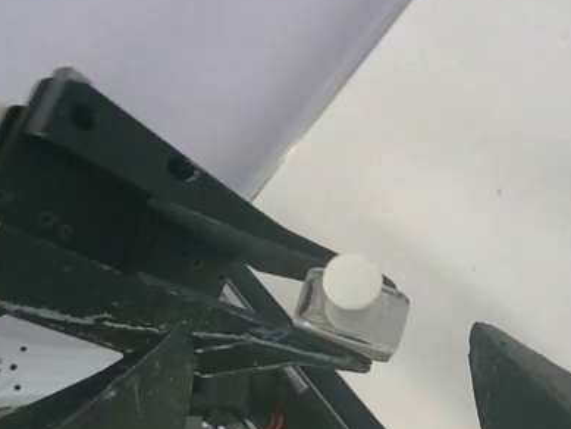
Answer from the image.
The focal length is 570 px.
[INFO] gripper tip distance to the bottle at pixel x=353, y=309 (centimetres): 2.1
